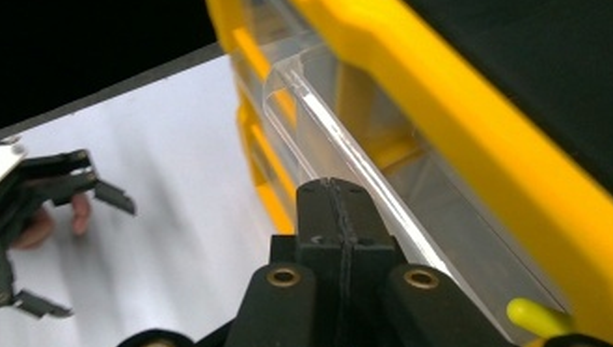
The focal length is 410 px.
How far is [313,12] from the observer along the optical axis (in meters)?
0.125

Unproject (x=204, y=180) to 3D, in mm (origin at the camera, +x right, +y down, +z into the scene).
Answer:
(-116, 7, 451)

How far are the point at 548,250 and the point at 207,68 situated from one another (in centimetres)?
51.7

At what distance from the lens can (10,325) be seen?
1.209ft

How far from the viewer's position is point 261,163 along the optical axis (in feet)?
1.130

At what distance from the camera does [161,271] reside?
1.302 feet

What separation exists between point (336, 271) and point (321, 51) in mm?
80

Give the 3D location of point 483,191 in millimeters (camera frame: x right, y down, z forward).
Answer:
(40, 4, 93)

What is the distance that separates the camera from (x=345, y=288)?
0.080 m

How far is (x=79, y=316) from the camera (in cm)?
37.4

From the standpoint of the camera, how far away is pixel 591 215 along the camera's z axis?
77mm

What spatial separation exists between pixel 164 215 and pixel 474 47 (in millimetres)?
389

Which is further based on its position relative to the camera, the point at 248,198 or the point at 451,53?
the point at 248,198

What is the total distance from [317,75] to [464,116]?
64 mm

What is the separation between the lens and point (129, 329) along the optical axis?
0.368 metres

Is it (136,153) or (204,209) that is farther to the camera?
(136,153)

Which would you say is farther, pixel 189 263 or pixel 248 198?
pixel 248 198

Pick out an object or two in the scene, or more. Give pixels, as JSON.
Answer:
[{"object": "top drawer", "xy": [332, 114]}]
